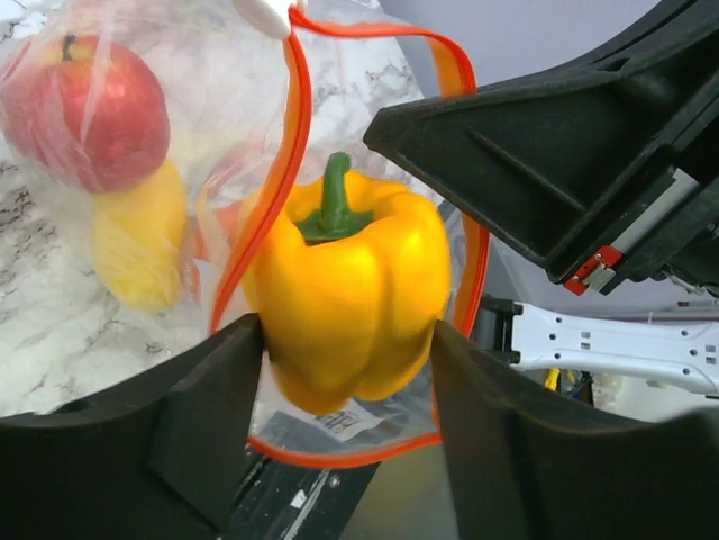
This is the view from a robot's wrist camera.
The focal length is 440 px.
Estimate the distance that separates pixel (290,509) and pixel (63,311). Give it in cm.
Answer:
Best guess: 26.7 centimetres.
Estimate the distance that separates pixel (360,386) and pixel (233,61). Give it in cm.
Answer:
Best guess: 37.4 centimetres.
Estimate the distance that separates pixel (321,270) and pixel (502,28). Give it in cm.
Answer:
Best guess: 54.9 centimetres.
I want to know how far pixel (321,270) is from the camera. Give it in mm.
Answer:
Its depth is about 127 millimetres.
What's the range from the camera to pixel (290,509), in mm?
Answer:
416 millimetres.
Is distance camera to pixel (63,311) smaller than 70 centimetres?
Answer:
Yes
